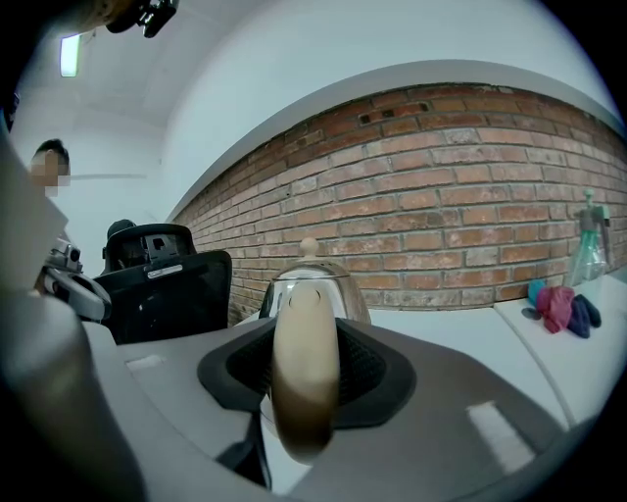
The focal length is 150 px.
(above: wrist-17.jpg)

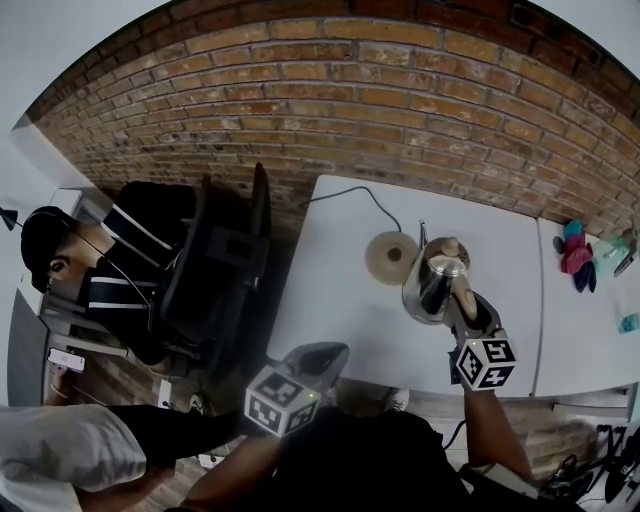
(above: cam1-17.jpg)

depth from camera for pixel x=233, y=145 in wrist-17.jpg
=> about 0.517 m
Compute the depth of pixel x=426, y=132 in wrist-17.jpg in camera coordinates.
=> about 0.312 m
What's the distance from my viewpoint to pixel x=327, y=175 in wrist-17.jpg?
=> about 0.490 m
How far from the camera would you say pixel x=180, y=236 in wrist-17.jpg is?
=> about 0.416 m
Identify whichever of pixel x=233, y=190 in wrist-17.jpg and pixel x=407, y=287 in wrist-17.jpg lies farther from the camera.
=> pixel x=233, y=190 in wrist-17.jpg
